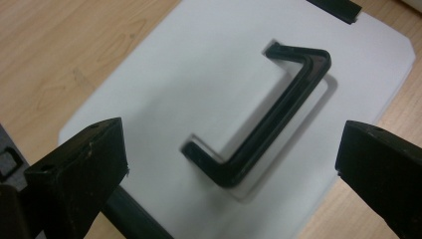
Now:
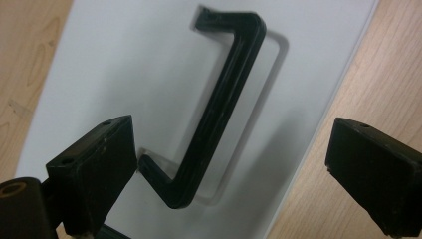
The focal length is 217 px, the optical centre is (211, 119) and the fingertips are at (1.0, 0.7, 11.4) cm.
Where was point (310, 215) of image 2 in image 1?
out of view
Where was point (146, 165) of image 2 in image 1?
[195, 150]
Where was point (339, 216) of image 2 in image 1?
out of view
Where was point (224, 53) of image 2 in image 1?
[284, 78]
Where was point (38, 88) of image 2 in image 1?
[105, 65]
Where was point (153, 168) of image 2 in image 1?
[201, 153]
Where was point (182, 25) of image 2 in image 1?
[256, 50]
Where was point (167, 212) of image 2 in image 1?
[203, 197]
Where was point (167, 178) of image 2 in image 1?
[216, 162]
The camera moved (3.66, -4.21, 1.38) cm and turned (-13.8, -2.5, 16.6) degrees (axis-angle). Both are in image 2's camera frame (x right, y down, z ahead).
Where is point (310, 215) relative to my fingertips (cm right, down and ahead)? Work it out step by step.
Match in image 1: out of view, so can't triangulate
Estimated depth: about 15.2 cm
Right of the camera = (x - centre x) * depth / focal length = (310 - 211) * 15.2 / 217 = 6.9 cm
Down from the camera = (y - centre y) * depth / focal length = (215 - 119) * 15.2 / 217 = 6.7 cm
From the fingertips = (right, down, depth) - fingertips = (6.9, 6.7, 15.2) - (1.0, 0.7, 11.4) = (5.9, 6.0, 3.8) cm
Would closing now pinch that exact spot? no
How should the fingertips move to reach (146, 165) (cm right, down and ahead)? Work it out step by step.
Match in image 1: (195, 150)
Lens distortion: small
With the camera's turn undone = (195, 150) rotated by (13.8, 2.5, -16.6) degrees = (206, 100)
Parallax in y = 100 - 165 = -65 px
Pixels from centre = 100 - 119 = -19 px
Depth = (focal length * move down - pixels from centre * move ahead) / parallax = (217 * (-4.21) - (-19) * 1.38) / (-65) = (-913.57 - (-26.22)) / (-65) = -887.35 / (-65) = 13.7 cm
Right of the camera = (x - centre x) * depth / focal length = (146 - 211) * 13.7 / 217 = -4.1 cm
Down from the camera = (y - centre y) * depth / focal length = (165 - 119) * 13.7 / 217 = 2.9 cm
From the fingertips = (right, down, depth) - fingertips = (-4.1, 2.9, 13.7) - (1.0, 0.7, 11.4) = (-5.1, 2.2, 2.3) cm
Would closing now pinch that exact spot? no
